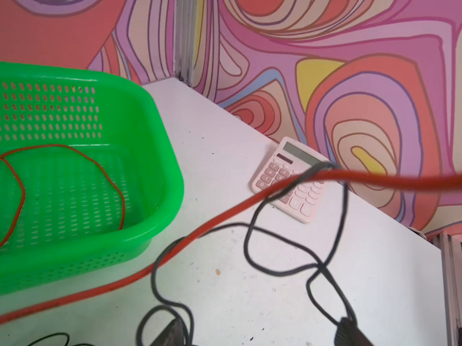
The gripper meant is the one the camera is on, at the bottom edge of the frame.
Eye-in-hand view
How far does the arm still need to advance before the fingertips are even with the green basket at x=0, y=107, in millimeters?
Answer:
243
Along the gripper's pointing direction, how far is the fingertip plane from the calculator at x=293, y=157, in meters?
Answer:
0.380
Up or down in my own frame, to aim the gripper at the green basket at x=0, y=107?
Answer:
up
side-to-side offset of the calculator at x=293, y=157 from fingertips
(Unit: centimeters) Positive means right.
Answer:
7.1
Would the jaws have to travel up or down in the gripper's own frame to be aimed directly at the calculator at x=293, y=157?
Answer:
down
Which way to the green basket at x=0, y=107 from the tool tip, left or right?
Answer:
left
